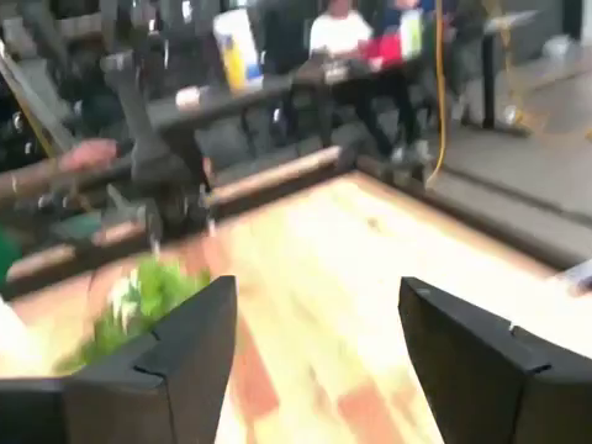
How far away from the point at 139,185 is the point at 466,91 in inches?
133.70

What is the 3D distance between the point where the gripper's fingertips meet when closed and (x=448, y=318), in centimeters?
3.7

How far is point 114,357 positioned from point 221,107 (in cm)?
117.8

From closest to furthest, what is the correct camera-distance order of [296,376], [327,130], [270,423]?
[270,423] < [296,376] < [327,130]

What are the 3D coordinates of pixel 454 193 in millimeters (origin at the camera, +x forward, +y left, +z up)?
(2361, -925, 169)

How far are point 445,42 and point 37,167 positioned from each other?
7.972ft

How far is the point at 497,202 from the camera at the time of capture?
2156 millimetres

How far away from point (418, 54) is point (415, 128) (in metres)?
0.717

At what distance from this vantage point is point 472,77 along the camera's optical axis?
124.86 inches

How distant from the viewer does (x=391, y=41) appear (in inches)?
93.82

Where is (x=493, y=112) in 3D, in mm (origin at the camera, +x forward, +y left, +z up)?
(3110, -1522, 840)

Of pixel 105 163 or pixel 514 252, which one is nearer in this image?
pixel 514 252

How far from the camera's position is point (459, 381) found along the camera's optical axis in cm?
7.7

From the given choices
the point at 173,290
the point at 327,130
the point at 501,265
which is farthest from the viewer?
the point at 327,130

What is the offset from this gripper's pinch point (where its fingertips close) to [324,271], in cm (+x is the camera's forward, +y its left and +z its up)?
(42.1, -3.0, -4.7)

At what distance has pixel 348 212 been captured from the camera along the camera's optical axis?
0.662 metres

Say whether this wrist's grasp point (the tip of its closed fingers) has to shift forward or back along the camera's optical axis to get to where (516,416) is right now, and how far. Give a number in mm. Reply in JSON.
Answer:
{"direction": "back", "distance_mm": 48}

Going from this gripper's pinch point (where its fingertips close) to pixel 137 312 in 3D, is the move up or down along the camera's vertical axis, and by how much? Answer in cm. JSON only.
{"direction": "down", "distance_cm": 4.4}

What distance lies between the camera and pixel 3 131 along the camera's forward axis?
298.3 centimetres

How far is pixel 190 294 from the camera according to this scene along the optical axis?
0.291 metres

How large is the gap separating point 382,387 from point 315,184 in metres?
0.500

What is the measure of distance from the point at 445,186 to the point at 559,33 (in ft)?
10.437

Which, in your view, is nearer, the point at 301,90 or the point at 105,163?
the point at 105,163

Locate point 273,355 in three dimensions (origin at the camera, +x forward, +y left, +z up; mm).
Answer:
(418, 24, -140)

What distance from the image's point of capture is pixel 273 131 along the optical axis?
3984 mm

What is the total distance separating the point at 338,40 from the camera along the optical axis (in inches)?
115.24

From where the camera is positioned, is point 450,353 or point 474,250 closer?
point 450,353
